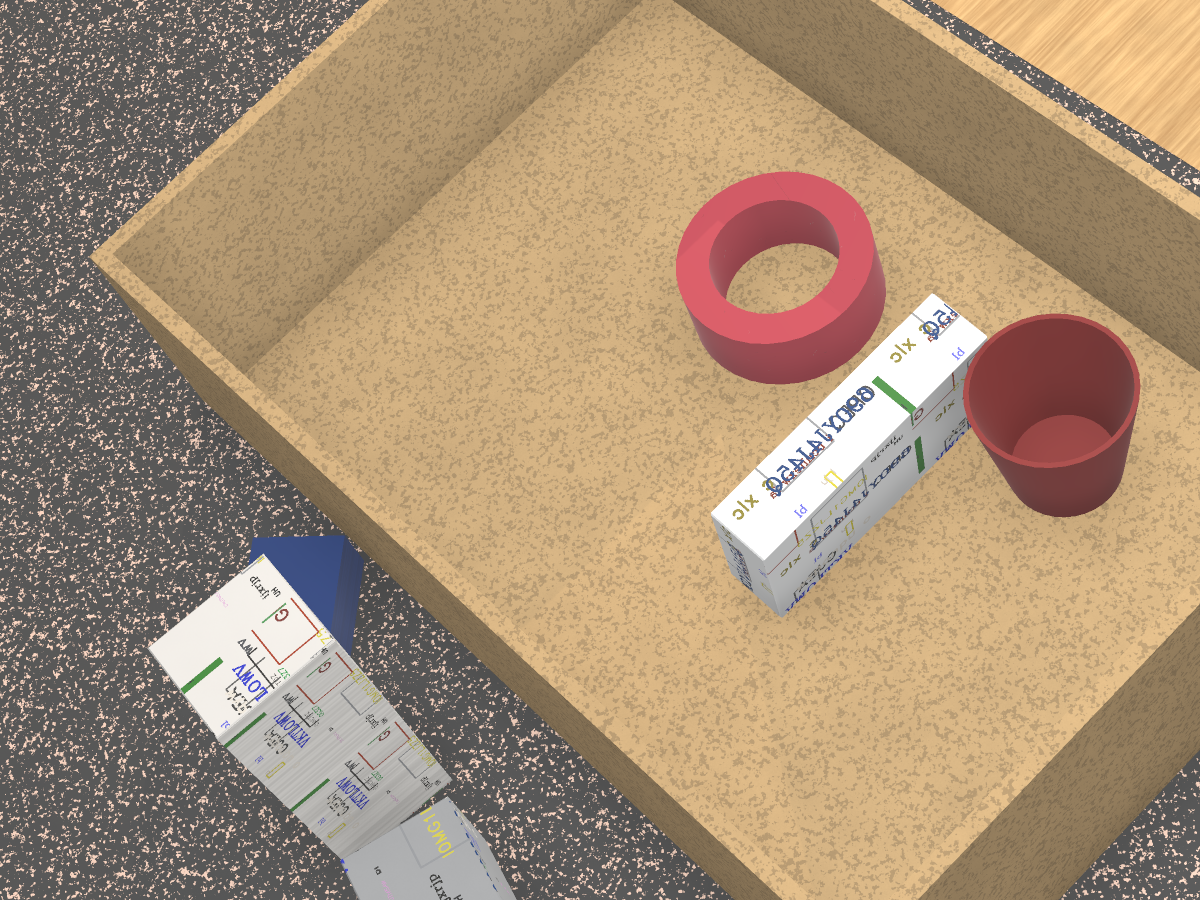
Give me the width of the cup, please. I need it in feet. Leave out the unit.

0.3

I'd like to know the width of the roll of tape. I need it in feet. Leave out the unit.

0.4

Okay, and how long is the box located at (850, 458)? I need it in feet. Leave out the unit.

0.6

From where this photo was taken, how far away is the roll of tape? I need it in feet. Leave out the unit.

4.9

